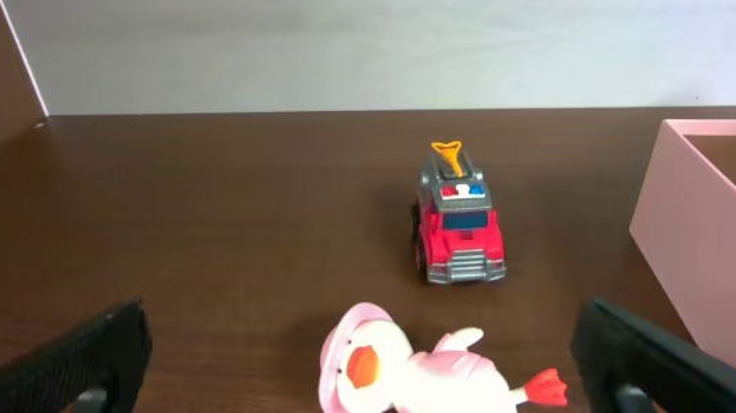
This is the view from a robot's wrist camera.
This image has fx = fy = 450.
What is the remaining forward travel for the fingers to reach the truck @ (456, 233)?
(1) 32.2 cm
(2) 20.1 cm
2
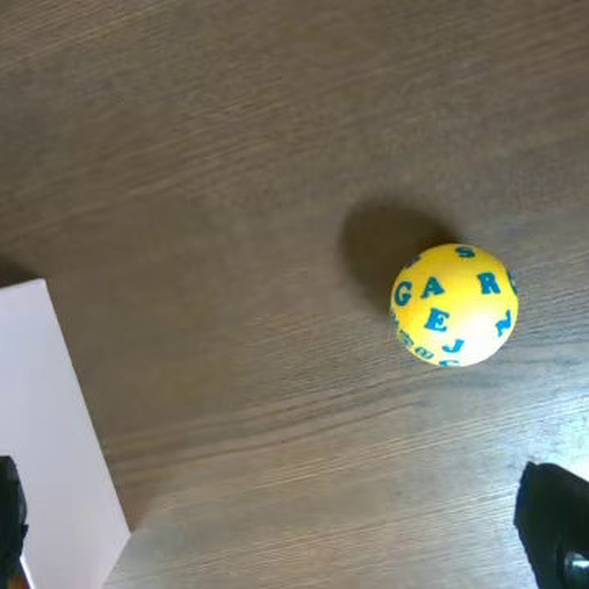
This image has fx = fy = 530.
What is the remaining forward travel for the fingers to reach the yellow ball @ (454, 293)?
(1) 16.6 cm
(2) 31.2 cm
1
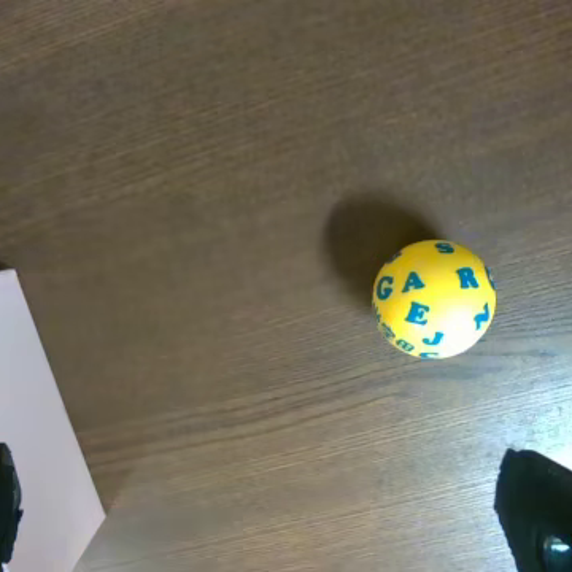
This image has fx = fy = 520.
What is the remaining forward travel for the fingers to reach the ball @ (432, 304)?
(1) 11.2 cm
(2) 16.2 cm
2
